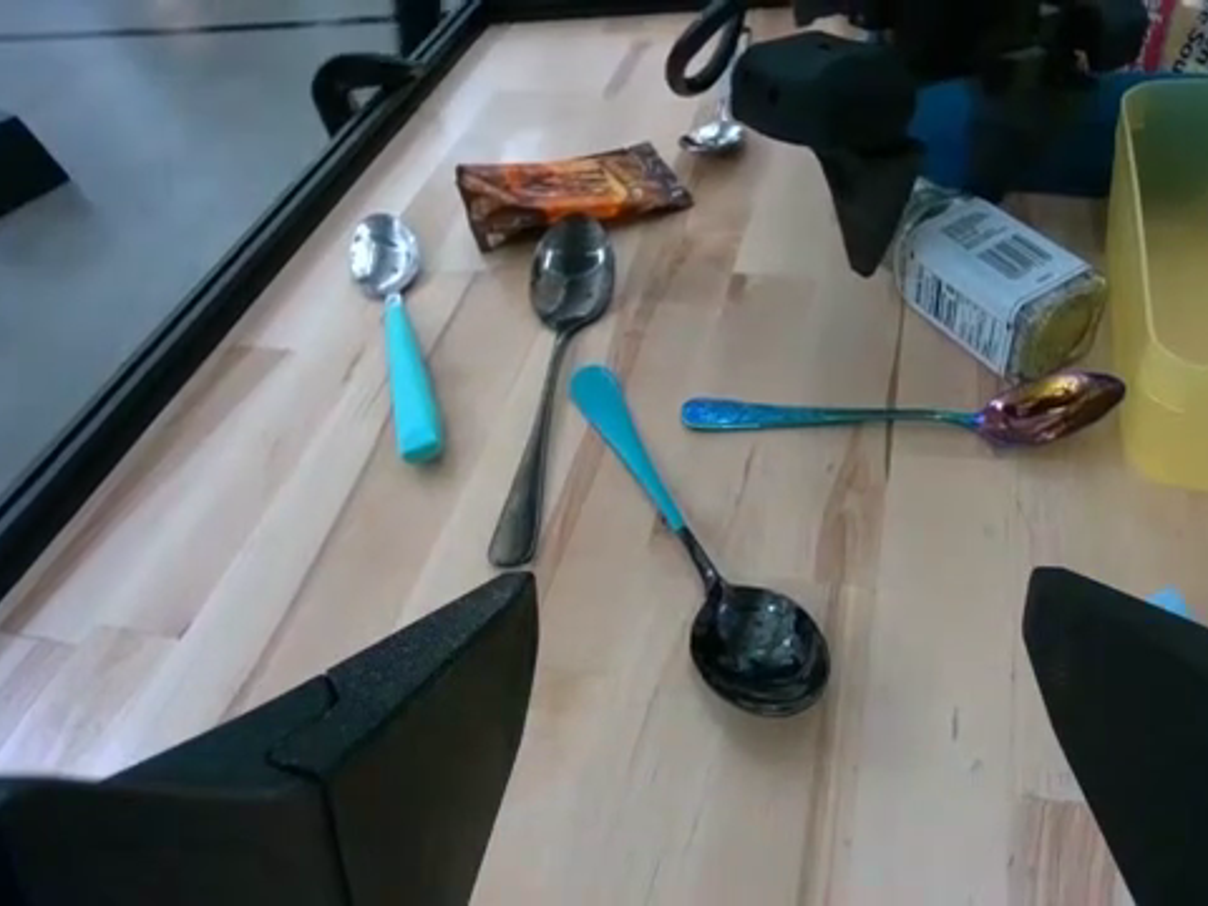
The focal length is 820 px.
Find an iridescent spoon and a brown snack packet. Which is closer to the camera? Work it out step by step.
Iridescent spoon: pixel (1050, 406), depth ≈ 31.4 cm
Brown snack packet: pixel (615, 184), depth ≈ 46.8 cm
Depths: 31.4 < 46.8
Closer: iridescent spoon
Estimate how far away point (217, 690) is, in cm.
29.9
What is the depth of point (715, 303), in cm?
40.4
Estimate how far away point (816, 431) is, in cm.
34.1
